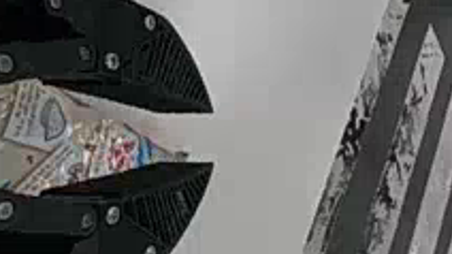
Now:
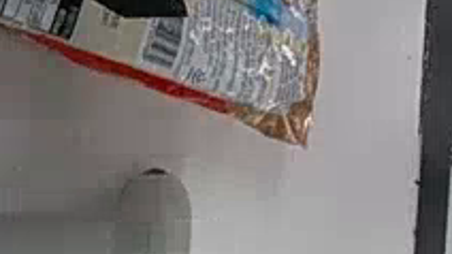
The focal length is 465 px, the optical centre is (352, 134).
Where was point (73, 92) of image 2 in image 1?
out of view
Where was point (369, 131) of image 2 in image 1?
out of view
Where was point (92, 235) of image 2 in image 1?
out of view
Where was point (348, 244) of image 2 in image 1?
out of view
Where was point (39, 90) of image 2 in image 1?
out of view
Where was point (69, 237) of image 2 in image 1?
out of view
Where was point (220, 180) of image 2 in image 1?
out of view
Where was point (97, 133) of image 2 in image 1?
out of view
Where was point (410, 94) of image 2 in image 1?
out of view
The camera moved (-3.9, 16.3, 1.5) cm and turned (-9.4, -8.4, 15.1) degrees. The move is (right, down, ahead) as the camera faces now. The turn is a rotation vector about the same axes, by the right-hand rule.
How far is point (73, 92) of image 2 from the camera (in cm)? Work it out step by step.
In image 1: out of view, so can't triangulate
Depth ≈ 25.8 cm
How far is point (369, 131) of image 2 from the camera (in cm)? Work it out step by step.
In image 1: out of view, so can't triangulate
Depth ≈ 48.8 cm
